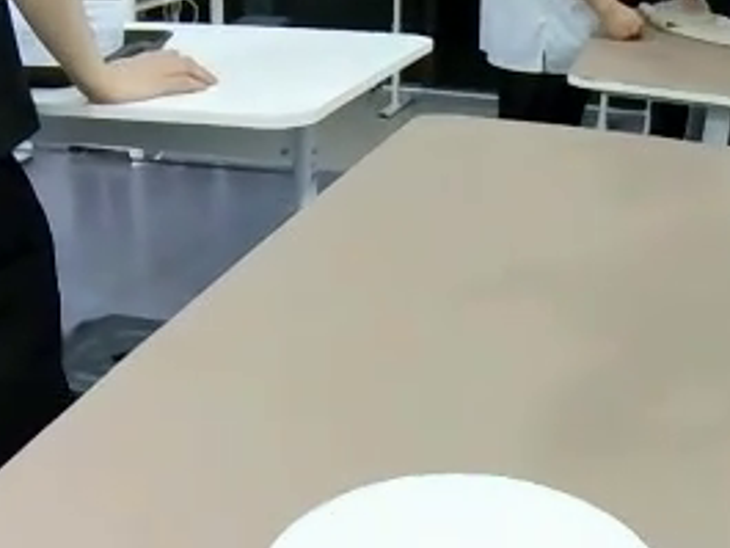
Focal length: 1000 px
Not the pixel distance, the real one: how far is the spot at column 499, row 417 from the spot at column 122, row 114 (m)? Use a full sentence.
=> Taking depth into account, the spot at column 499, row 417 and the spot at column 122, row 114 are 0.771 m apart.
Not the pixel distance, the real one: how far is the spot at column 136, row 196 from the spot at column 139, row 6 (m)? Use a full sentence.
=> Taking depth into account, the spot at column 136, row 196 and the spot at column 139, row 6 are 0.820 m apart.
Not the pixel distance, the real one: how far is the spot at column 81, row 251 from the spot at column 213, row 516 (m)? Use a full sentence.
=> Taking depth into account, the spot at column 81, row 251 and the spot at column 213, row 516 are 2.960 m apart.
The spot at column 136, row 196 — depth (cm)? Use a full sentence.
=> The estimated depth of the spot at column 136, row 196 from the camera is 375.2 cm.
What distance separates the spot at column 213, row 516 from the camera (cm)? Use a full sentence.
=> The spot at column 213, row 516 appears at a camera distance of 41.0 cm.
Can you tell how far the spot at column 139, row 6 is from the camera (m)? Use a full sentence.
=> The spot at column 139, row 6 lies at roughly 3.936 m from the camera.
